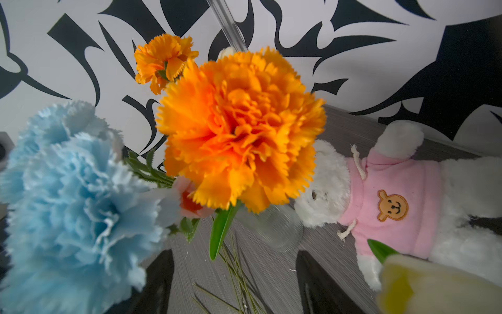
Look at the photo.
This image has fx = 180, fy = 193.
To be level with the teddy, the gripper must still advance 11 centimeters.
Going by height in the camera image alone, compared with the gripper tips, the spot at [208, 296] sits lower.
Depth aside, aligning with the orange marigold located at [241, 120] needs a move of 0 centimeters to the left and 7 centimeters up.
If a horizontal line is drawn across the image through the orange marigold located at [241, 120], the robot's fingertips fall below it.
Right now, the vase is 22 centimeters from the gripper tips.
